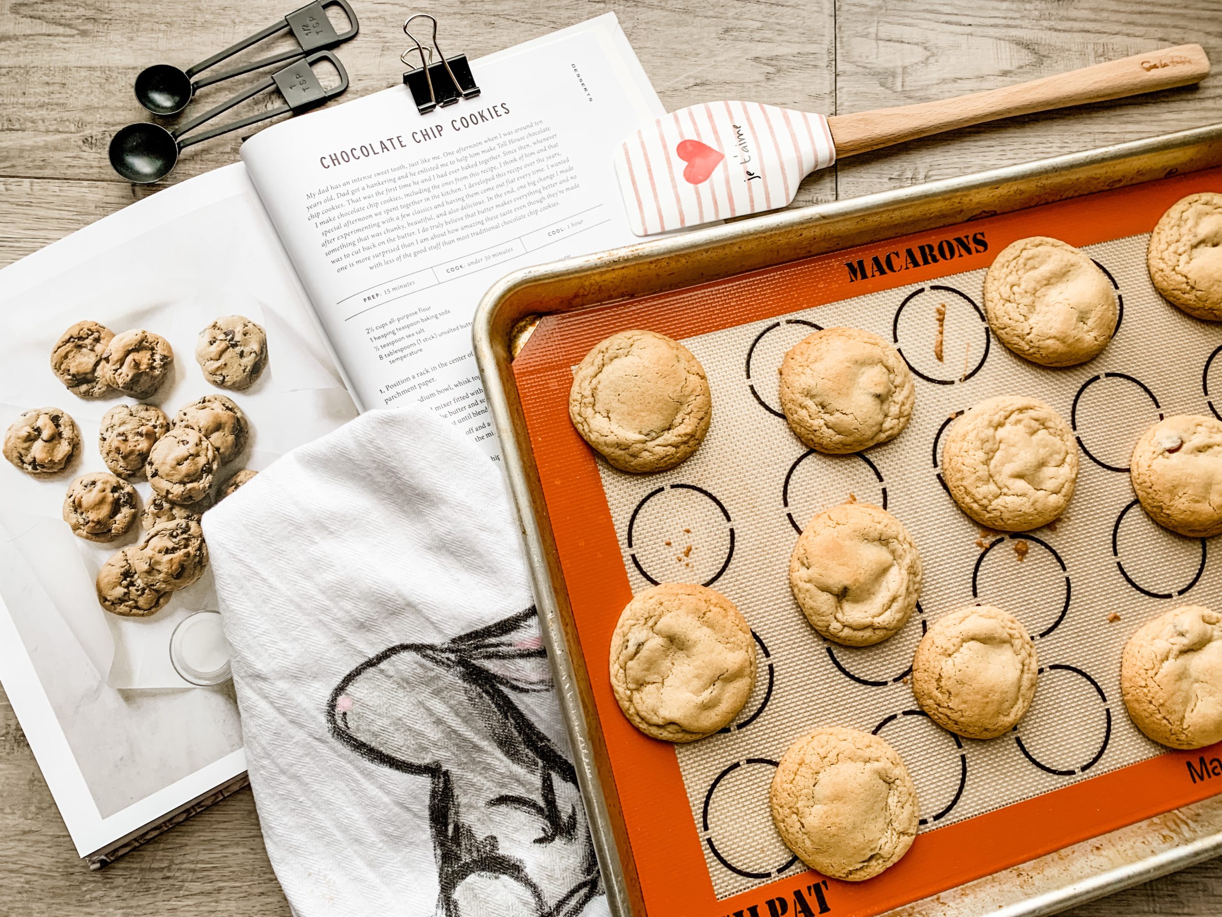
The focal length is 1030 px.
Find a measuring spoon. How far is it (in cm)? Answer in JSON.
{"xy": [164, 144], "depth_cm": 48.0}
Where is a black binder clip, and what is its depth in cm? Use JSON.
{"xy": [437, 73], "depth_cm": 48.4}
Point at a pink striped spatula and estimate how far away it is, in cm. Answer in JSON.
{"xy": [805, 142], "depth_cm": 48.1}
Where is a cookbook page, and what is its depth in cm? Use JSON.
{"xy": [451, 208], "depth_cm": 47.9}
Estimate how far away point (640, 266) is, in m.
0.435
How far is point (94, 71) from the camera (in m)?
0.489
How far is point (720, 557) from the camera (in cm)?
43.7
